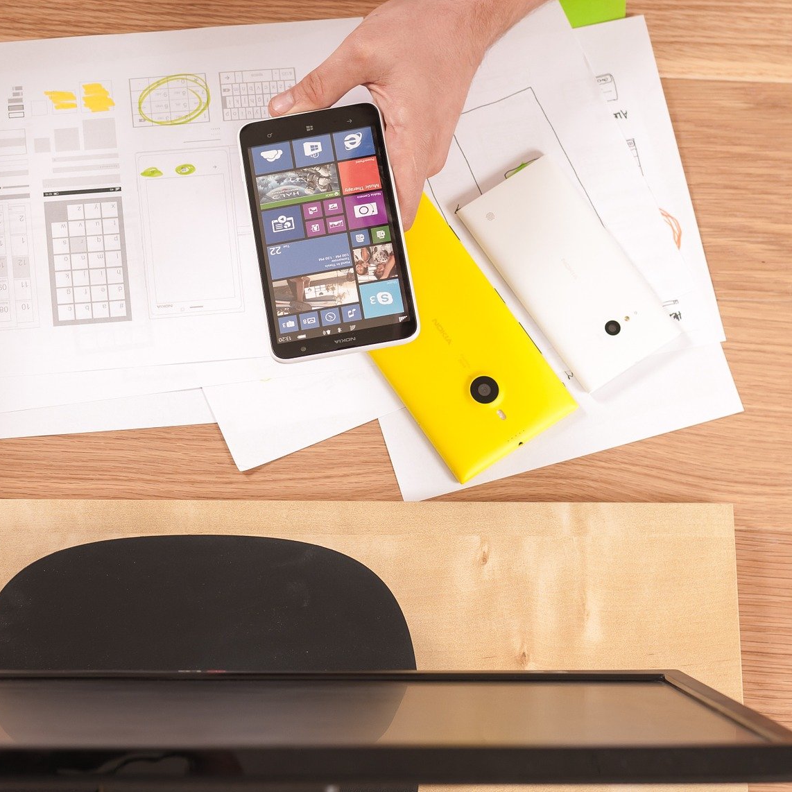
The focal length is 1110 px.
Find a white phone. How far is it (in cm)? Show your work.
Location: (568, 274)
Edges: (498, 183), (637, 361)
Size in pixels = √((637 − 498)² + (361 − 183)²) = 226 px
Real size ≈ 15.3 cm
Depth = focal length × real size ÷ size in pixels = 1110 × 15.3 ÷ 226 = 75.1 cm
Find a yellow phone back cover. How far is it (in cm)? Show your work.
Location: (468, 356)
Edges: (420, 202), (500, 458)
Size in pixels = √((500 − 420)² + (458 − 202)²) = 268 px
Real size ≈ 17.8 cm
Depth = focal length × real size ÷ size in pixels = 1110 × 17.8 ÷ 268 = 73.7 cm
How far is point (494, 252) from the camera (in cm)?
75.6
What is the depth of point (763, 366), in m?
0.763
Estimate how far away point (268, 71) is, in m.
0.773
